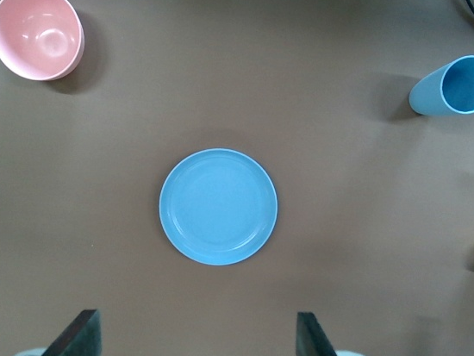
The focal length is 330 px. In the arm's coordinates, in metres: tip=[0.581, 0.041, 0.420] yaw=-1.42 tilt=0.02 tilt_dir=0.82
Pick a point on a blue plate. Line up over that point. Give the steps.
Blue plate: at (218, 197)
Going straight down, the gripper lands at: (218, 209)
Offset right in the picture ≈ 0.000 m
Offset up in the picture ≈ 0.019 m
Picture right, in the arm's axes = (cos(yaw), sin(yaw)) = (cos(-1.42), sin(-1.42)) = (0.150, -0.989)
Picture up, in the arm's axes = (-sin(yaw), cos(yaw)) = (0.989, 0.150)
Move = offset right × picture right + offset up × picture up = 0.000 × (0.150, -0.989) + 0.019 × (0.989, 0.150) = (0.019, 0.003) m
New position = tip + move = (0.581, 0.041) + (0.019, 0.003) = (0.600, 0.044) m
Distance to move = √(0.019² + 0.003²) = 0.019 m
Lined up to begin with (within 0.02 m)? 0.019 < 0.02, so yes
